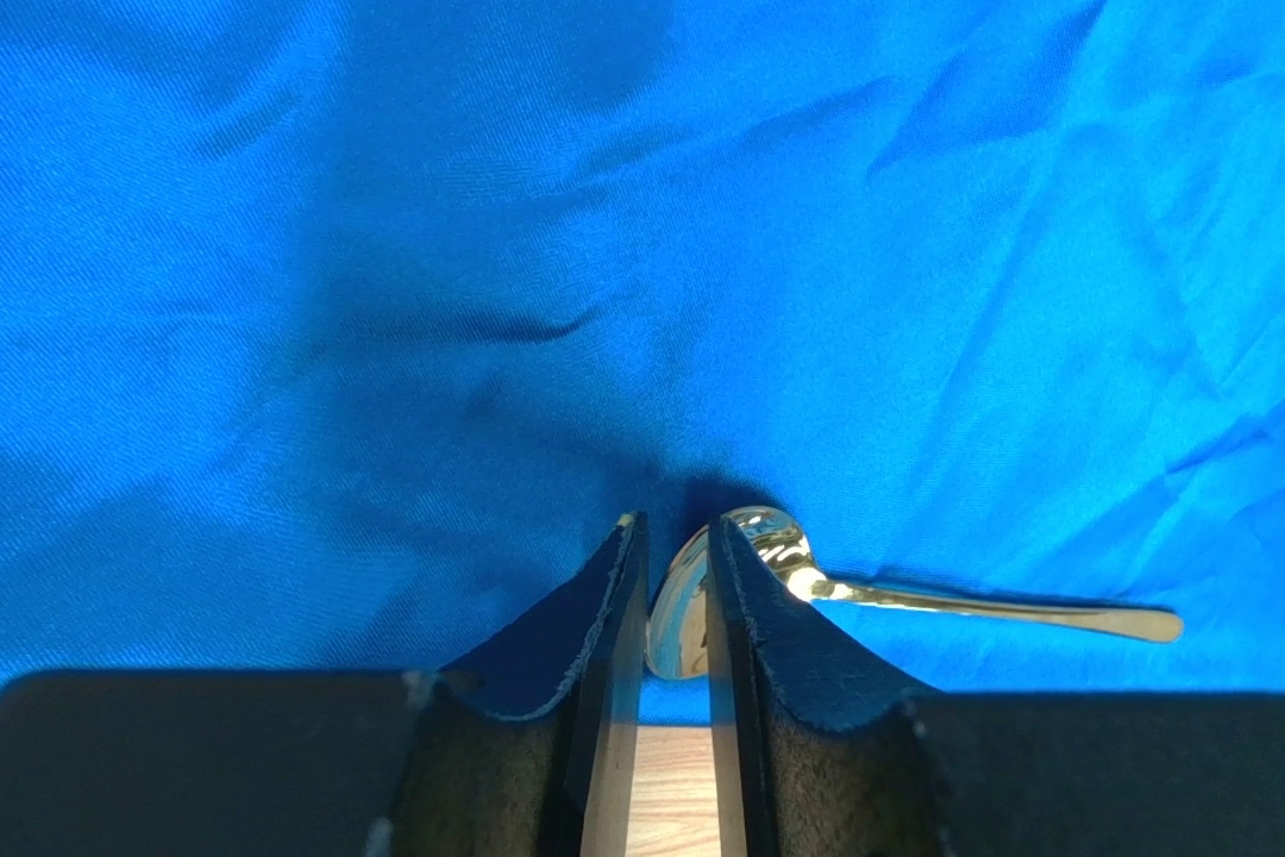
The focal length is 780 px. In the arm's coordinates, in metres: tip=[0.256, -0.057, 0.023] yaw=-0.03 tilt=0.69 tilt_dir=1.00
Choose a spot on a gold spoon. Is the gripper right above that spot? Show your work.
Gold spoon: at (677, 623)
Where the gripper would land: (646, 502)
Gap right in the image ≈ 0.006 m
Gap up in the image ≈ -0.028 m
Image right, in the arm's axes = (cos(yaw), sin(yaw)) = (cos(-0.03), sin(-0.03)) = (1.000, -0.030)
Image up, in the arm's axes = (-sin(yaw), cos(yaw)) = (0.030, 1.000)
Move = gap right × image right + gap up × image up = 0.006 × (1.000, -0.030) + (-0.028) × (0.030, 1.000) = (0.005, -0.028) m
Goal = tip + move = (0.256, -0.057) + (0.005, -0.028) = (0.261, -0.085) m
Distance to move = √(0.005² + (-0.028)²) = 0.028 m
Lined up (within 0.02 m)? 0.028 ≥ 0.02, so no
